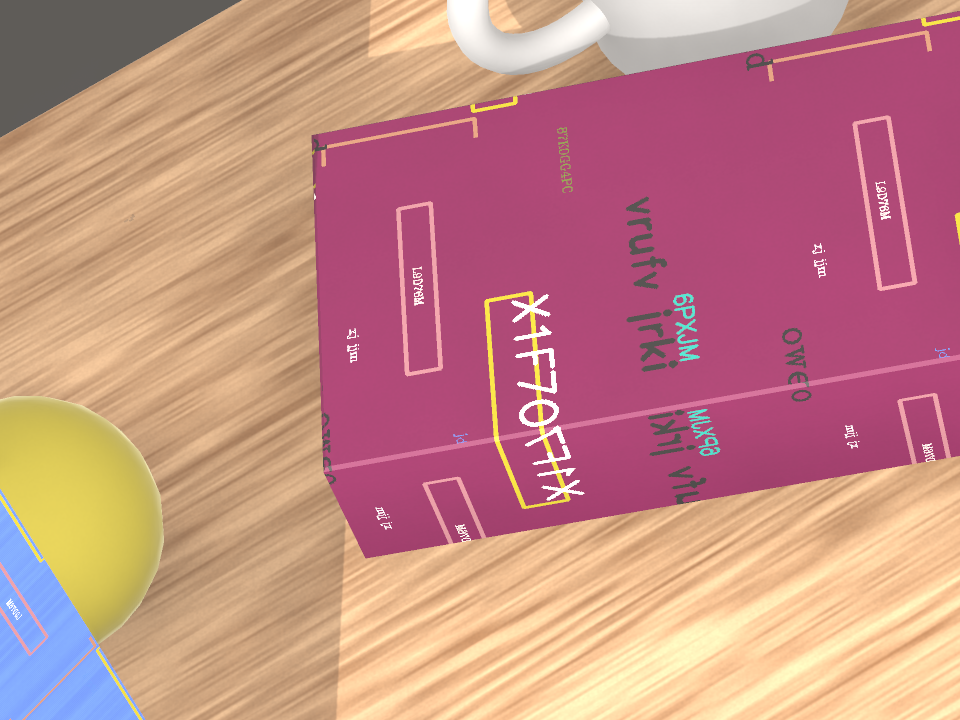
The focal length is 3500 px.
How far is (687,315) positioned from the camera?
778 millimetres

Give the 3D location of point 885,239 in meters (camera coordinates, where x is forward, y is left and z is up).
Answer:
(0.777, -0.090, 0.027)

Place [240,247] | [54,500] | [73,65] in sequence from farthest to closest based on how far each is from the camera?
[73,65] → [240,247] → [54,500]

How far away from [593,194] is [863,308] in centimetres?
7.3

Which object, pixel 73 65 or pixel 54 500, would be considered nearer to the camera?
pixel 54 500

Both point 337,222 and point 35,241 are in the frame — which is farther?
point 35,241

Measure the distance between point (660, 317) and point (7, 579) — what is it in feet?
0.74

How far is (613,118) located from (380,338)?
0.08 meters

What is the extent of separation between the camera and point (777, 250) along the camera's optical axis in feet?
2.57

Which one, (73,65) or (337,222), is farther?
(73,65)

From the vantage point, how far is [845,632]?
0.77 m

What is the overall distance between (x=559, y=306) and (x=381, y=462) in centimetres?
5.4

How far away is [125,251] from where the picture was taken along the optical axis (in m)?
0.88

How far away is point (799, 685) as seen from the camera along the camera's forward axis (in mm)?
763

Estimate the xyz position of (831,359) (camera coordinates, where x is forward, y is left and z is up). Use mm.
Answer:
(762, -76, 0)

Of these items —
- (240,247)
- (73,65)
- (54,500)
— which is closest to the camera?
(54,500)

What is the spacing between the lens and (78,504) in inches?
30.45

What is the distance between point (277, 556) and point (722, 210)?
13.1 cm

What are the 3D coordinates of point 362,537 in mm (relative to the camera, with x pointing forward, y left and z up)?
(800, 27, -41)

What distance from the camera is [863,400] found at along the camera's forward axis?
76.6cm

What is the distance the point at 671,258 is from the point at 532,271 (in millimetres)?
32

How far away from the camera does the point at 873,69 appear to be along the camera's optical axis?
805mm

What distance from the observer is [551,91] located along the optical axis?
2.702 feet
